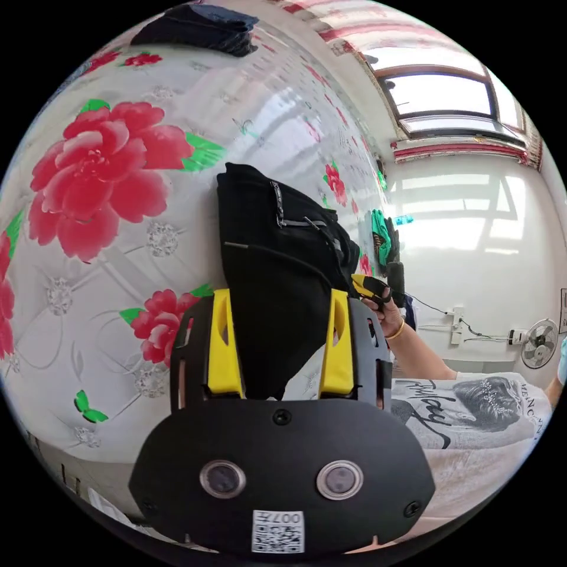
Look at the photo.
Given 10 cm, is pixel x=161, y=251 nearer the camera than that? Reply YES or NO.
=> NO.
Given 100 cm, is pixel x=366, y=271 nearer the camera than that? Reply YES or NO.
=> YES.
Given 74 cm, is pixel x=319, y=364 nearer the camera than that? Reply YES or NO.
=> YES.
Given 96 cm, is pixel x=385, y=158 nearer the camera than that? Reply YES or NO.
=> NO.
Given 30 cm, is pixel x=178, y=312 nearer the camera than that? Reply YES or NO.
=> YES.
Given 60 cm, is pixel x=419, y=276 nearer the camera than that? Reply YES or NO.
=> NO.
